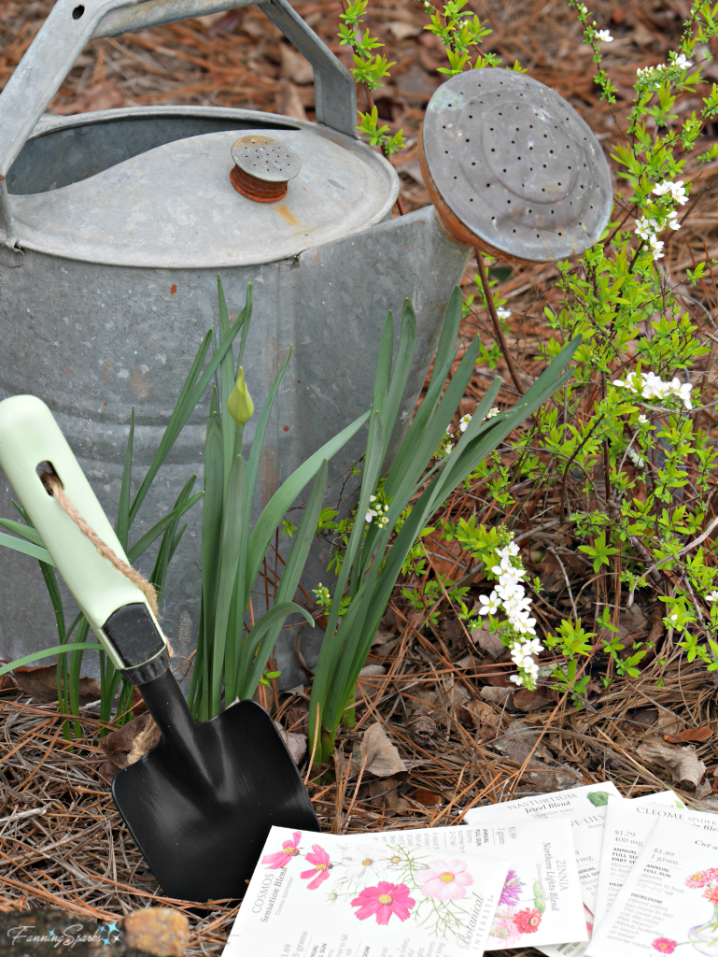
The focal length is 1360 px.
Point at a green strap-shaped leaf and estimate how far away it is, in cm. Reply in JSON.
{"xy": [227, 570], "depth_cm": 59.6}
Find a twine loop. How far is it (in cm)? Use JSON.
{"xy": [97, 541], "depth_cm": 53.5}
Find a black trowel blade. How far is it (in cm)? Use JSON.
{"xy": [213, 804], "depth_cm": 61.6}
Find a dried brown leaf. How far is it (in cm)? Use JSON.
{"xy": [674, 761], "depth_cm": 69.1}
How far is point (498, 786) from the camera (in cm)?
66.8
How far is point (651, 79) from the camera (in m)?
0.684
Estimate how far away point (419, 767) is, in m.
0.692
